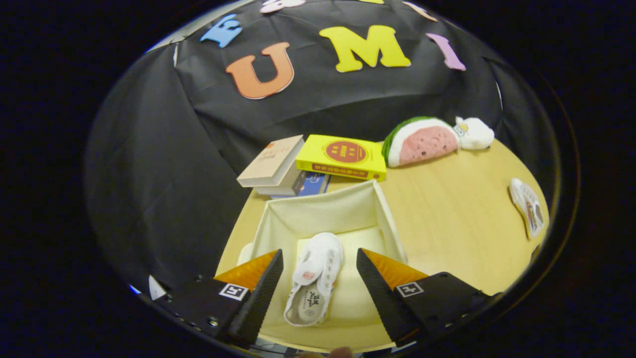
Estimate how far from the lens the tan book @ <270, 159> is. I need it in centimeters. 51
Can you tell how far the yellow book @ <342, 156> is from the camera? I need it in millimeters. 467
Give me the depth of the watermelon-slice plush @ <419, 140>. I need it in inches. 16
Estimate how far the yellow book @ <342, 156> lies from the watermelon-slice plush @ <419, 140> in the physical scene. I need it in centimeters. 25
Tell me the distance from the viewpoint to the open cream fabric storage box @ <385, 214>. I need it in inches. 8
